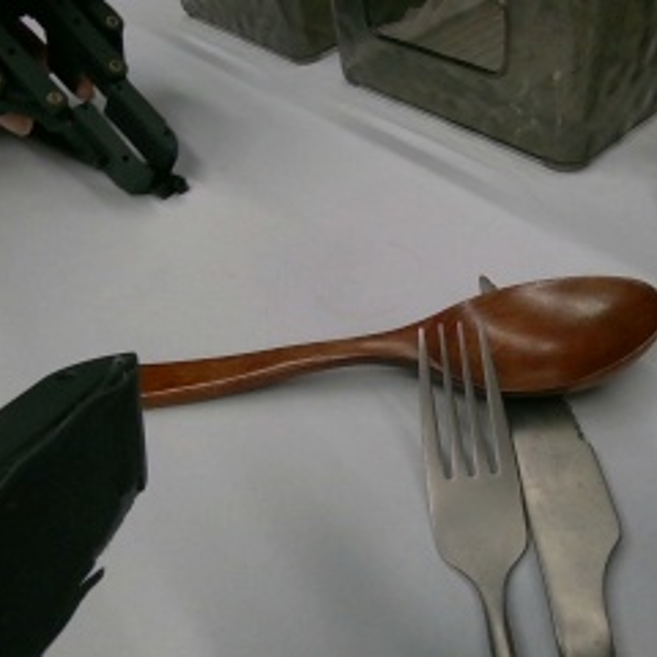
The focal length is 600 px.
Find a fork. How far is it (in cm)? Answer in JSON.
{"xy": [474, 477], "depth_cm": 15.6}
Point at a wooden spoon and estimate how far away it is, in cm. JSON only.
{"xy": [570, 327], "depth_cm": 16.1}
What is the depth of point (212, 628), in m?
0.141
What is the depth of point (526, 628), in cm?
13.1
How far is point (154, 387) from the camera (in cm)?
18.7
